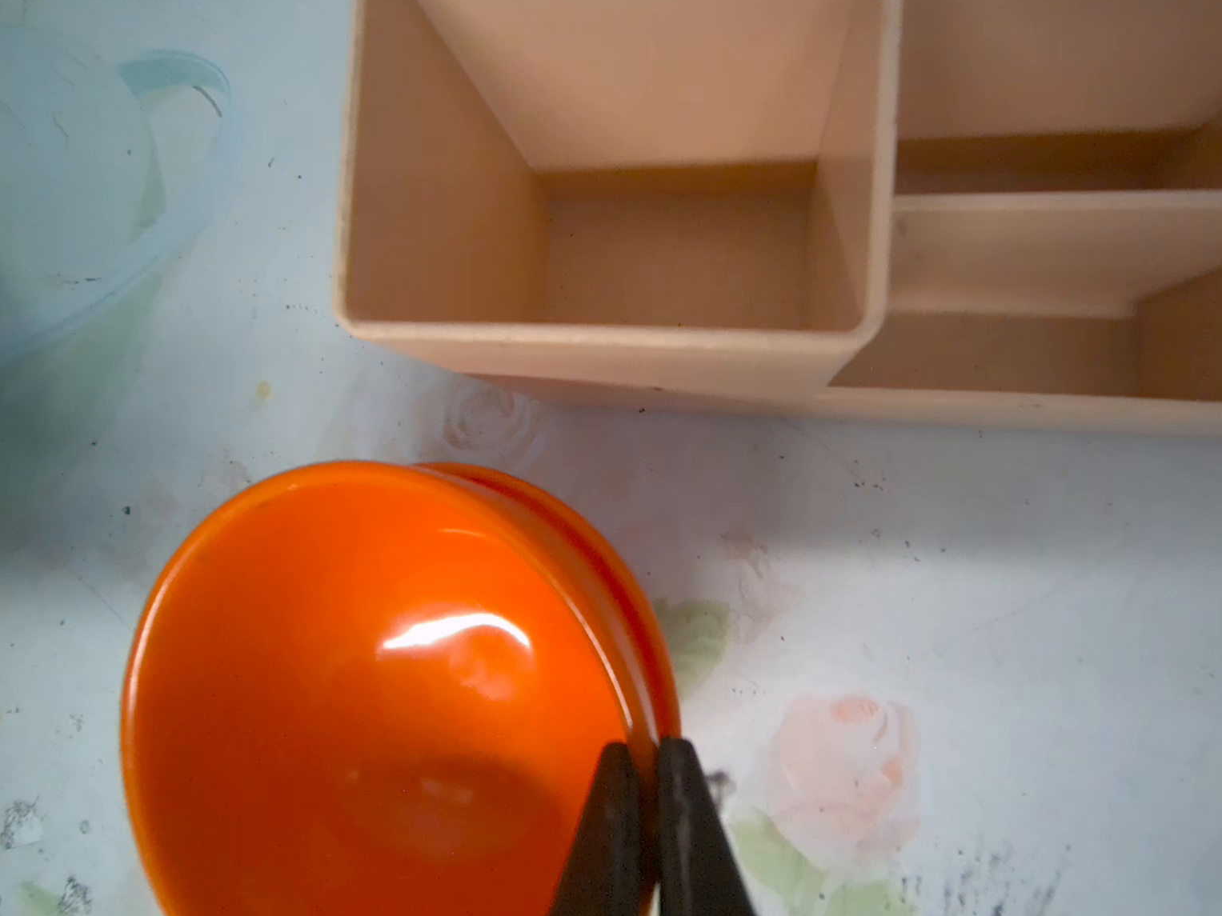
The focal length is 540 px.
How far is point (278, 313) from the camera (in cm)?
20.5
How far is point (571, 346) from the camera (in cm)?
8.7
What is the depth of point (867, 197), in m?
0.079
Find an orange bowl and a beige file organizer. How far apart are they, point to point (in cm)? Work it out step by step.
Orange bowl: at (399, 655), depth ≈ 12.9 cm
Beige file organizer: at (635, 222), depth ≈ 17.4 cm
Difference across the image ≈ 12.8 cm
Depth difference = 17.4 - 12.9 = 4.5 cm
Total distance = √(difference across the image² + depth difference²) = √(12.8² + 4.5²) = 13.6 cm
